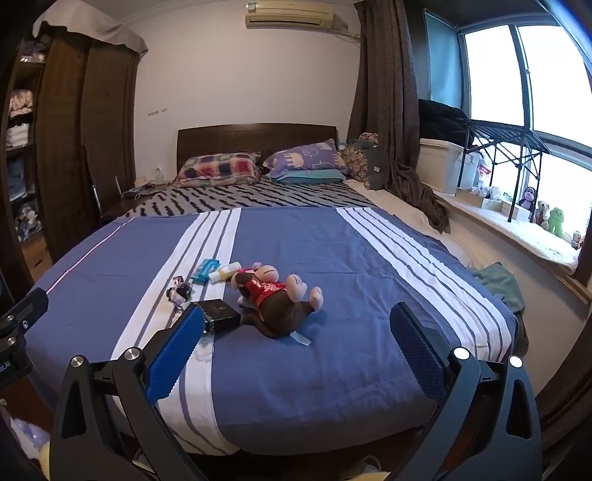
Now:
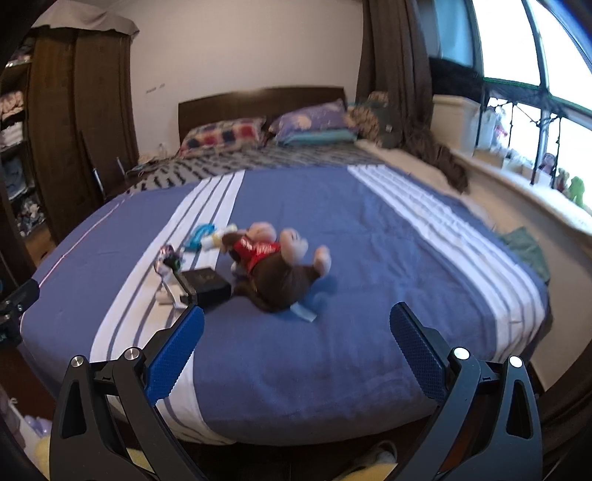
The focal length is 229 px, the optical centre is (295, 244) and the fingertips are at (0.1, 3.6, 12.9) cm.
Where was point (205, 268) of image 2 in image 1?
[216, 299]
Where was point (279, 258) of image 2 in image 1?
[285, 296]
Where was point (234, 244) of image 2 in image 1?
[246, 283]
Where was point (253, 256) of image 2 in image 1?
[261, 294]
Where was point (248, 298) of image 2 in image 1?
[255, 326]
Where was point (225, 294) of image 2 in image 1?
[236, 322]
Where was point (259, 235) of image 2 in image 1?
[266, 276]
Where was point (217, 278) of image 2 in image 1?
[228, 309]
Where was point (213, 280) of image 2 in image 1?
[225, 310]
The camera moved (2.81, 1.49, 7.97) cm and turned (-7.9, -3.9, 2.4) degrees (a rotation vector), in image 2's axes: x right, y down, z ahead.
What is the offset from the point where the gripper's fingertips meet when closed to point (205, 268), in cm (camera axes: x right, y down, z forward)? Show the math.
Same point in image 1: (216, 299)
Lens distortion: small
Corrected for the turn = (216, 299) rotated by (7.9, 3.9, -2.4) degrees = (236, 268)
Disparity in x = 236 - 205 = 31 px
Pixels from centre = 236 - 295 = -59 px
Depth = (focal length × move right - pixels from centre × move ahead) / disparity = (229 × 2.81 - (-59) × 7.97) / 31 = (643.49 - (-470.23)) / 31 = 1113.72 / 31 = 35.9 cm
Right of the camera ≈ -14.9 cm
Down from the camera ≈ 4.0 cm
Offset = (right, down, depth) - fingertips = (-14.9, 4.0, 35.9) - (0.1, 3.6, 12.9) = (-15.0, 0.4, 23.0) cm
Between the fingers? no
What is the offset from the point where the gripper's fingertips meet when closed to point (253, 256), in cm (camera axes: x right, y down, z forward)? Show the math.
Same point in image 1: (261, 294)
Lens distortion: small
Corrected for the turn = (261, 294) rotated by (7.9, 3.9, -2.4) degrees = (279, 262)
Disparity in x = 279 - 253 = 26 px
Pixels from centre = 279 - 295 = -16 px
Depth = (focal length × move right - pixels from centre × move ahead) / disparity = (229 × 2.81 - (-16) × 7.97) / 26 = (643.49 - (-127.52)) / 26 = 771.01 / 26 = 29.7 cm
Right of the camera ≈ -5.6 cm
Down from the camera ≈ 1.7 cm
Offset = (right, down, depth) - fingertips = (-5.6, 1.7, 29.7) - (0.1, 3.6, 12.9) = (-5.7, -1.9, 16.8) cm
Between the fingers? no
